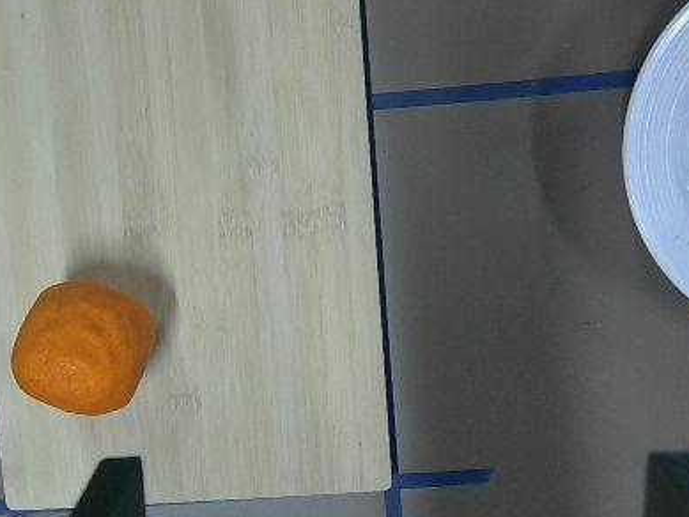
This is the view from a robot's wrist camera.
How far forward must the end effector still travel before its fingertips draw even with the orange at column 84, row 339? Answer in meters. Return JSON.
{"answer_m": 0.266}
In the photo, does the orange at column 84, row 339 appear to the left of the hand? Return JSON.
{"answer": true}
